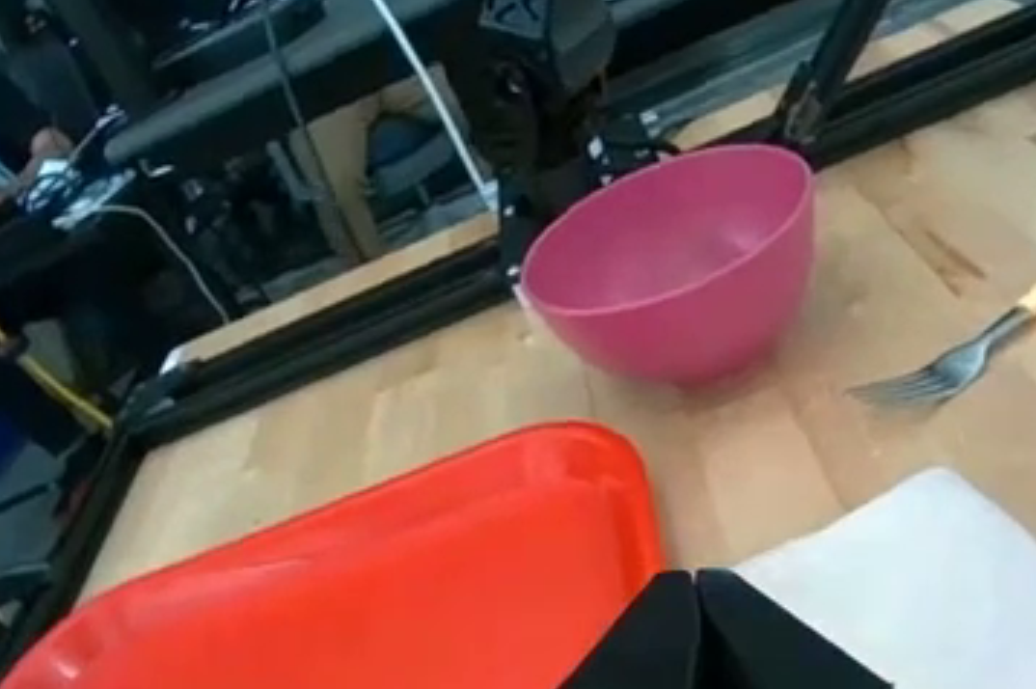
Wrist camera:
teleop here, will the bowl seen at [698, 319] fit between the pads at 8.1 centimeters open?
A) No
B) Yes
A)
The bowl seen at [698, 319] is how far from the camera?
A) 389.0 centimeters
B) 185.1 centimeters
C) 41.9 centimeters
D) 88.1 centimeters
C)
